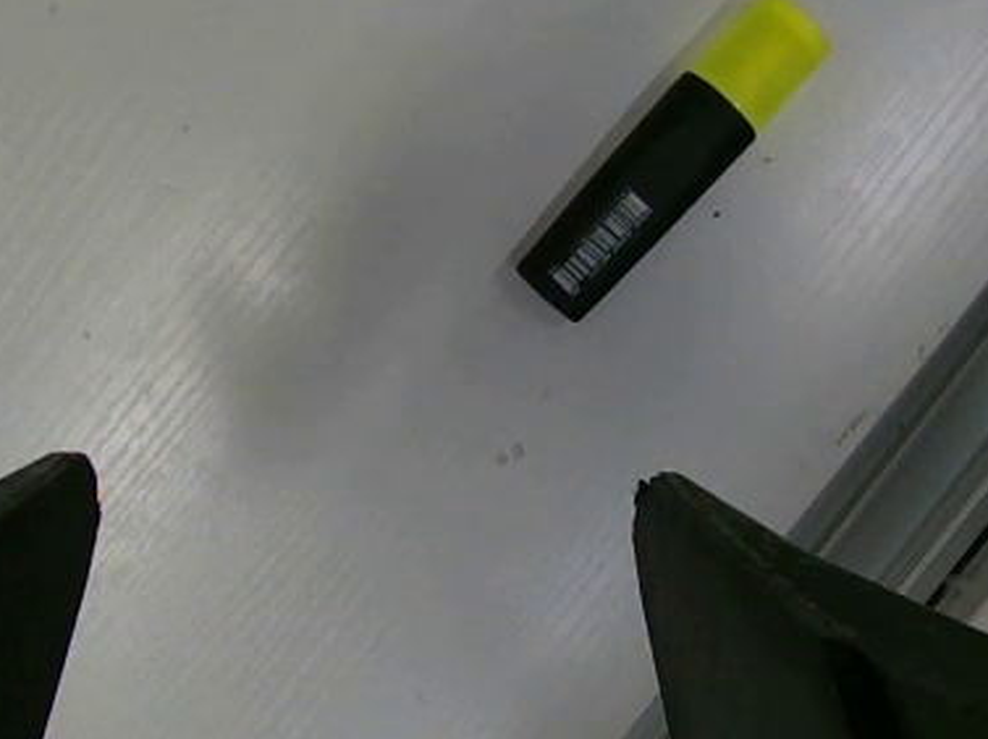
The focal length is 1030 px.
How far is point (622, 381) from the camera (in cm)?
30.3
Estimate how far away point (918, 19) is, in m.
0.298
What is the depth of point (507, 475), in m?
0.304
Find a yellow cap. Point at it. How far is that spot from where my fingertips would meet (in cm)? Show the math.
Where the fingertips would meet: pixel (359, 489), depth: about 14.9 cm
Yellow cap: pixel (771, 51), depth: about 28.2 cm
Ahead = object depth - fingertip depth = 28.2 - 14.9 = 13.3 cm
Right of the fingertips: about 10.8 cm
Down from the fingertips: about -10.5 cm
Total distance = sqrt(ahead^2 + right^2 + down^2) = sqrt(13.3^2 + 10.8^2 + (-10.5)^2) = 20.1 cm
